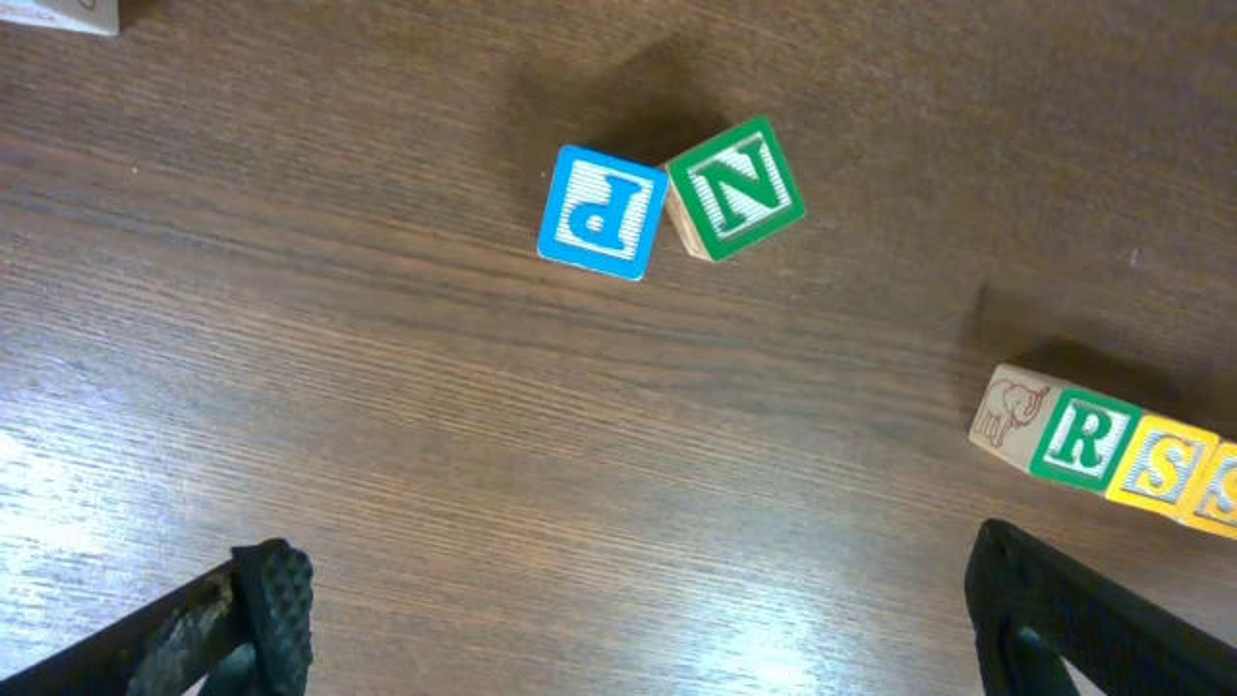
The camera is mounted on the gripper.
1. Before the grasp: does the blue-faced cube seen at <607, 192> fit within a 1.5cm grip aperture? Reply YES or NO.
NO.
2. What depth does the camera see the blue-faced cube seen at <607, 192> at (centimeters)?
16.7
